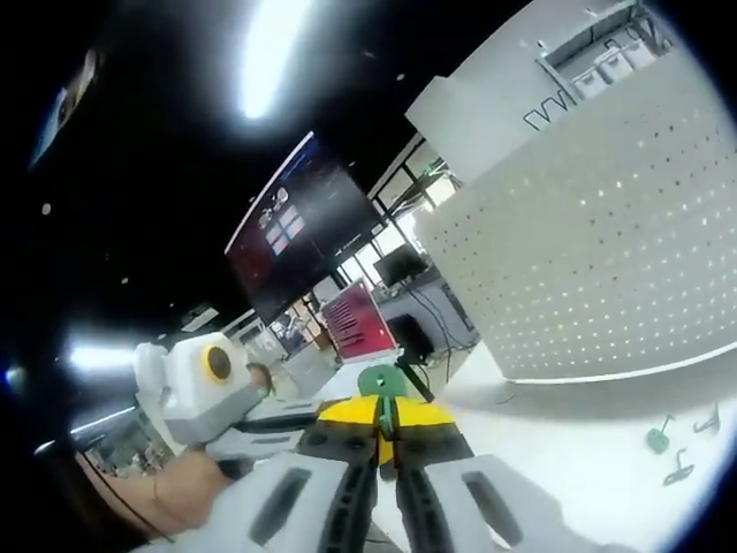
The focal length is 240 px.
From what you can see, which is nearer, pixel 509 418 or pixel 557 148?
pixel 557 148

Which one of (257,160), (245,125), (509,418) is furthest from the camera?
(257,160)

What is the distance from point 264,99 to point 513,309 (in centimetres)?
209.9

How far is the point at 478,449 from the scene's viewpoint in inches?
12.77

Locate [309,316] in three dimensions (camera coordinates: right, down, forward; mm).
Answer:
(-1459, 654, 4629)

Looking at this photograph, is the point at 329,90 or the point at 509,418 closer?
the point at 509,418

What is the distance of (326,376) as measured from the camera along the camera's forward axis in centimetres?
411.7

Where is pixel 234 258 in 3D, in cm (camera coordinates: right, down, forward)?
(-57.6, -9.5, 81.5)

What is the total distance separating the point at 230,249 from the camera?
0.811 metres

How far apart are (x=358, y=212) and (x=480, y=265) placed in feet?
1.122

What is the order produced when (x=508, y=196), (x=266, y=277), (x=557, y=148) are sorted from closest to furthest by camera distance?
(x=557, y=148)
(x=508, y=196)
(x=266, y=277)

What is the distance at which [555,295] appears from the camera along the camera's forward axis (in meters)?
0.274

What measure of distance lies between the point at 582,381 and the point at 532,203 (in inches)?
12.26

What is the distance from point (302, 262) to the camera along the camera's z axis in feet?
2.265

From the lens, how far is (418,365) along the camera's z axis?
2606 millimetres

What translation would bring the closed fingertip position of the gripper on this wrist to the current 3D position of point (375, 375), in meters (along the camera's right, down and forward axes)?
(-0.015, -0.005, -0.002)

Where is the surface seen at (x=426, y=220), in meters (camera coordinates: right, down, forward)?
(0.070, -0.101, 0.381)

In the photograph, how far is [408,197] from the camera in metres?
4.317

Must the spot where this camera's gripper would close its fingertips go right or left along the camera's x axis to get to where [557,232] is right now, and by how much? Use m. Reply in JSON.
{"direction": "right", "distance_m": 0.198}

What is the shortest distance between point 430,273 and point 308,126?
214.1 centimetres

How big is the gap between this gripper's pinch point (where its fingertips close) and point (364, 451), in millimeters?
69

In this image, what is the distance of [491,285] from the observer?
1.161 ft

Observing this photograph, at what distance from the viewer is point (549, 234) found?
243 mm

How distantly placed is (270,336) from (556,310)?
596.5cm

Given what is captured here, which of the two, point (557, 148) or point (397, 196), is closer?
point (557, 148)

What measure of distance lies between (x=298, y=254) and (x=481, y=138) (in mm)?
2537

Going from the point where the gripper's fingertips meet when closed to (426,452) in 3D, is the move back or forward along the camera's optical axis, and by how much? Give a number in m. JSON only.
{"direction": "back", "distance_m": 0.067}
